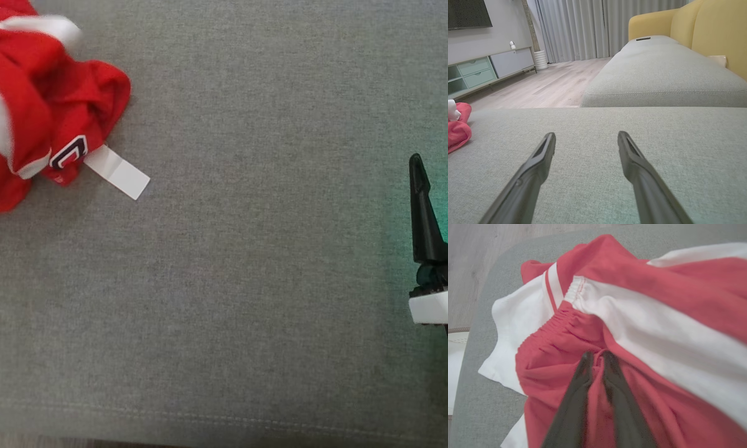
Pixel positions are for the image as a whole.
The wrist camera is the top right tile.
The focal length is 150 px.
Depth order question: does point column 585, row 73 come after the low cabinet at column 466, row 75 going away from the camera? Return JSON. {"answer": true}
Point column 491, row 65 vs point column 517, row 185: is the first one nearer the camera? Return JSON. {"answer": false}
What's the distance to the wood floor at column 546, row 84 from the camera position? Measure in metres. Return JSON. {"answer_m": 2.11}
